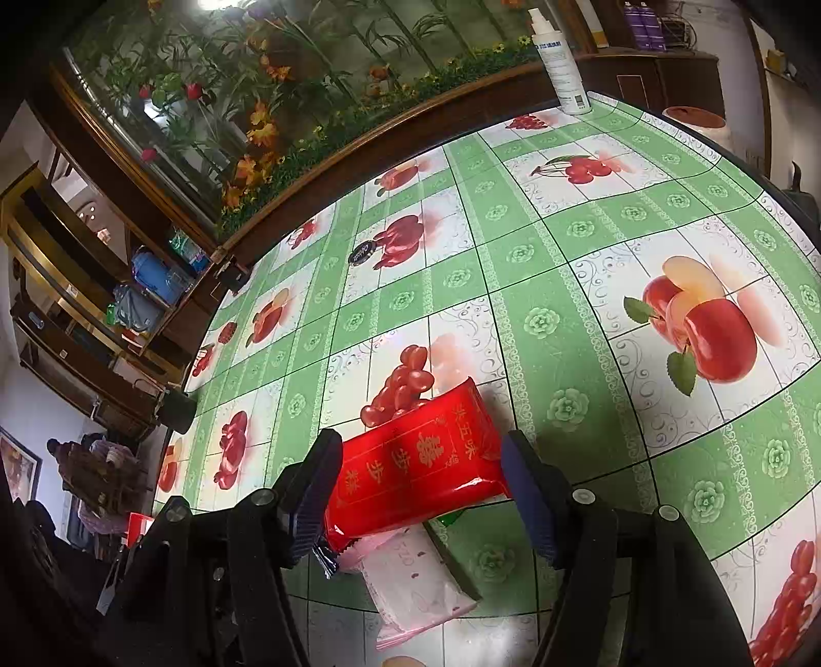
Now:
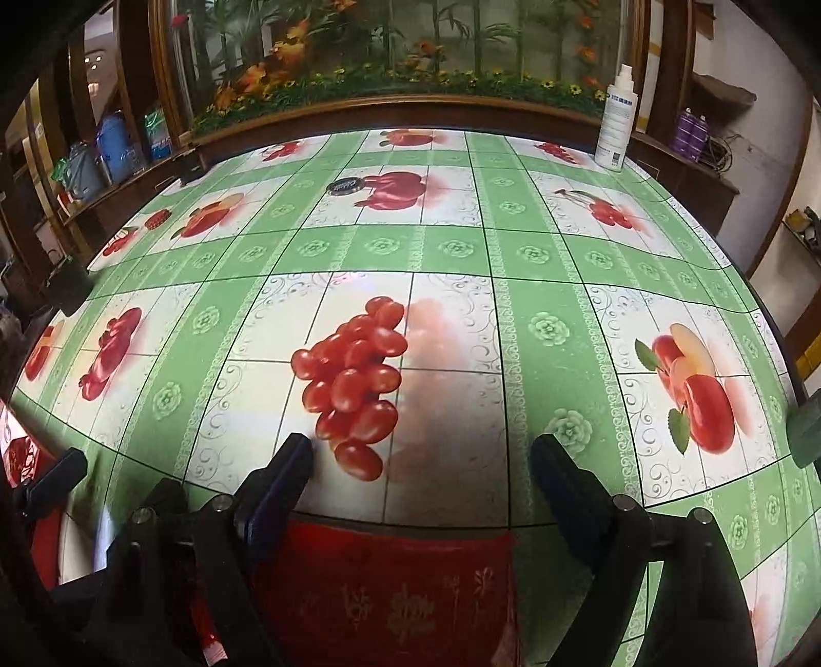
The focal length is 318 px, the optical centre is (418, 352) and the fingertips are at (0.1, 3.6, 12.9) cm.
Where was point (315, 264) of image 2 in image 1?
[358, 336]
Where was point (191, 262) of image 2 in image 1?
[270, 363]
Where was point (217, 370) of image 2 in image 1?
[314, 439]
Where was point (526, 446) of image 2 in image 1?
[533, 430]
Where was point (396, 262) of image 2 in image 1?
[414, 312]
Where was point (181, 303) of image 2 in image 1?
[274, 398]
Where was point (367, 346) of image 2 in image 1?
[407, 389]
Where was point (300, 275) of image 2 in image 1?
[350, 349]
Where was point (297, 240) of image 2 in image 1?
[340, 319]
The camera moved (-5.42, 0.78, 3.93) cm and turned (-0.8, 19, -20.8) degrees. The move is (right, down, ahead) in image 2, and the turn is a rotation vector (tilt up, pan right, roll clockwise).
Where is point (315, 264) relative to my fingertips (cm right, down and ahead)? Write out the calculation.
Match in image 1: (358, 336)
Lens distortion: too large to triangulate
Estimated depth ≈ 19.3 cm
Right of the camera ≈ -6.7 cm
Down from the camera ≈ -5.8 cm
From the fingertips = (right, down, depth) − fingertips = (-6.7, -5.8, 19.3) − (0.1, 3.6, 12.9) = (-6.8, -9.4, 6.4) cm
If I closed now, would that point be between the fingertips? no
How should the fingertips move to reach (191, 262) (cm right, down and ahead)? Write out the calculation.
Match in image 1: (270, 363)
Lens distortion: too large to triangulate
Estimated depth ≈ 21.0 cm
Right of the camera ≈ -19.2 cm
Down from the camera ≈ -7.6 cm
From the fingertips = (right, down, depth) − fingertips = (-19.2, -7.6, 21.0) − (0.1, 3.6, 12.9) = (-19.3, -11.2, 8.1) cm
If I closed now, would that point be between the fingertips? no
